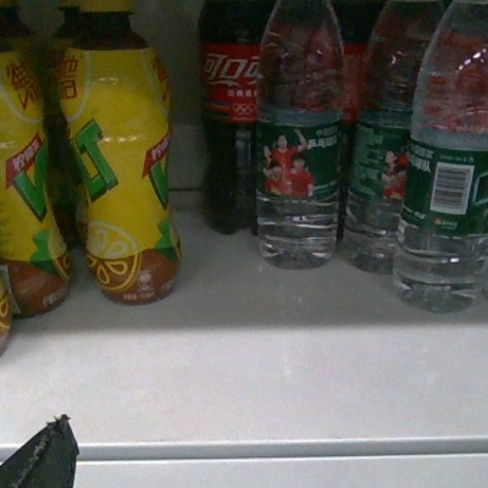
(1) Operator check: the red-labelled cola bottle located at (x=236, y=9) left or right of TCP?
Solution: Left
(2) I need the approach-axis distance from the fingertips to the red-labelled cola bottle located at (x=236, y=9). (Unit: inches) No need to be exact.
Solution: 16 inches
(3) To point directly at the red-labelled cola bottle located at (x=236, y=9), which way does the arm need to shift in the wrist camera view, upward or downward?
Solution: Up
